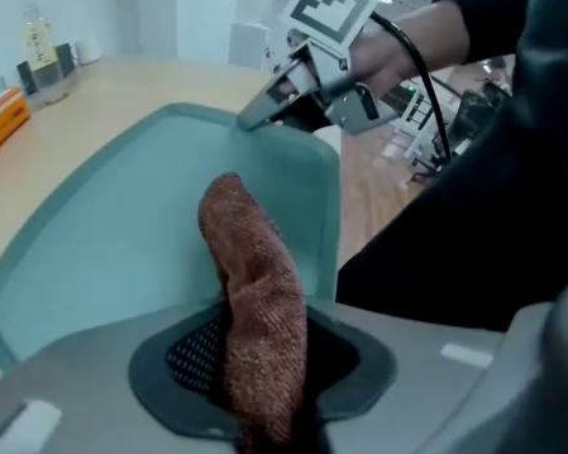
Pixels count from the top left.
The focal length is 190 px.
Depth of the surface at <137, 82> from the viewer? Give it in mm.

254 mm

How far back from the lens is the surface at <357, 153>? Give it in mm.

1816 mm

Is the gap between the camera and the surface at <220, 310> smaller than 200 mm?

Yes

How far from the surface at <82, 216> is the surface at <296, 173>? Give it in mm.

207 mm

